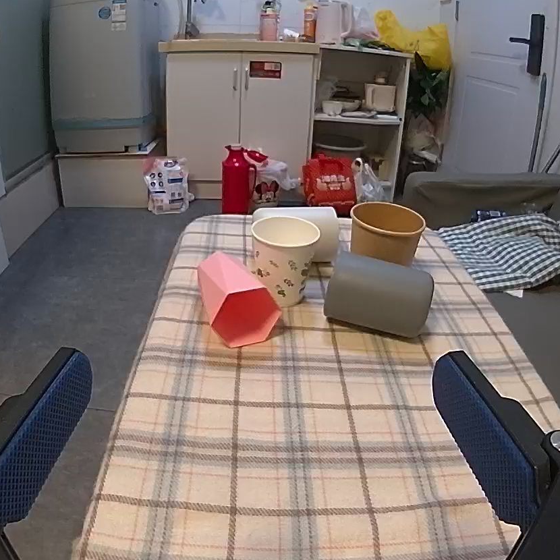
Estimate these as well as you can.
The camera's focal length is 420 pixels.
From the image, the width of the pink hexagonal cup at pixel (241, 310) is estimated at 0.058 m.
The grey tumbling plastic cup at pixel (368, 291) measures 0.067 m across.
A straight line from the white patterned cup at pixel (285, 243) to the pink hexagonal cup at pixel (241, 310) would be 0.109 m long.
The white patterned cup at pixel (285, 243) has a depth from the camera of 0.456 m.
